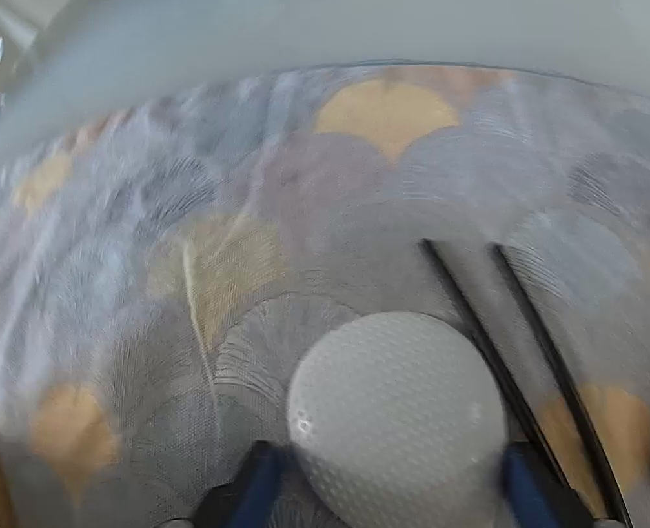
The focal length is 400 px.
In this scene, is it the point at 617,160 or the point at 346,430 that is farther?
the point at 617,160

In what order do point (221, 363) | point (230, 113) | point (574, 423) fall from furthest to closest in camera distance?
point (230, 113)
point (221, 363)
point (574, 423)

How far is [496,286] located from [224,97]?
0.490 ft

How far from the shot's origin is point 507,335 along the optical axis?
0.374 feet

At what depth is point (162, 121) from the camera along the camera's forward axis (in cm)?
18.0

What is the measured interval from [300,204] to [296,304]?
0.125 feet

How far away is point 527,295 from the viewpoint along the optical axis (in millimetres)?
117

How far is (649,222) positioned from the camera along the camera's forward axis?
0.119m

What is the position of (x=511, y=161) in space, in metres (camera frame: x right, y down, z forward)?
(0.069, -0.042, 0.138)

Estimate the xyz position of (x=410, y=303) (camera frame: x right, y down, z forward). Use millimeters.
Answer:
(27, 12, 124)

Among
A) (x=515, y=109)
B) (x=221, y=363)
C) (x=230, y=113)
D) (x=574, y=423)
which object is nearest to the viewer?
(x=574, y=423)

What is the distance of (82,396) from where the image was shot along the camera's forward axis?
13.2cm

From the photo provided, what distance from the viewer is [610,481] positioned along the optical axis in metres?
0.086

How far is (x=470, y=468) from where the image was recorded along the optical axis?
94mm

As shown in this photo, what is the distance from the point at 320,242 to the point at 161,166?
0.088m

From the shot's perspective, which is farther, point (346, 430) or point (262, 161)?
point (262, 161)

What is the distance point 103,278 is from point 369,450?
0.417 feet

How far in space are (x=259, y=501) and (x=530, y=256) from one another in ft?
0.372

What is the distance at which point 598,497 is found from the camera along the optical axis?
0.282 ft

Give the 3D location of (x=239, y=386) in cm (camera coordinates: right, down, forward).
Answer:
(-2.8, 3.9, 12.3)

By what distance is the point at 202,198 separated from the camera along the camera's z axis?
0.155 metres

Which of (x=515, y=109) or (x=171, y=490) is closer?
(x=171, y=490)

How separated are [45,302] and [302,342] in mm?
130
